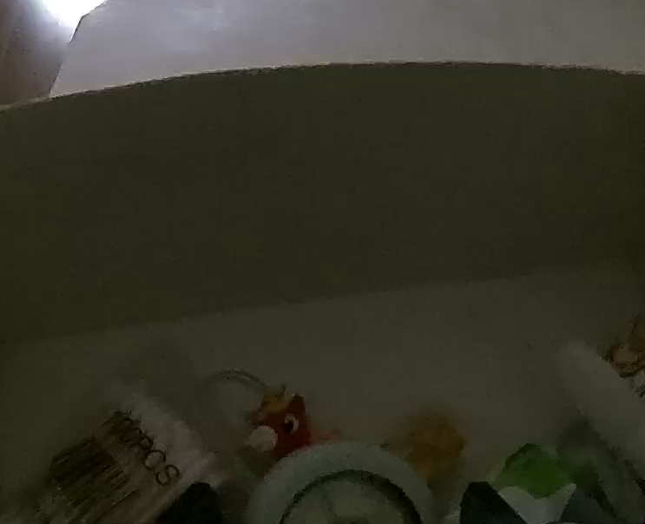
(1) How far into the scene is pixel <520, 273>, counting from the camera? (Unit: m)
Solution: 0.270 m
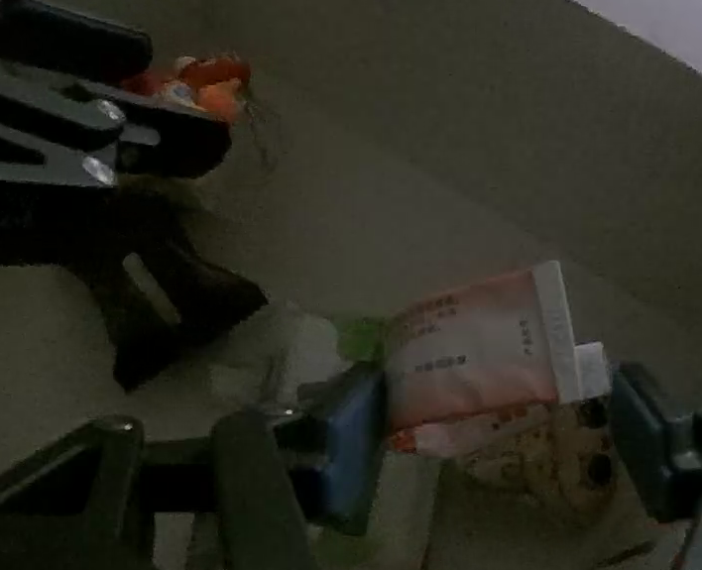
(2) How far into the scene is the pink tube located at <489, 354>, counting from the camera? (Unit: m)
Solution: 0.126 m
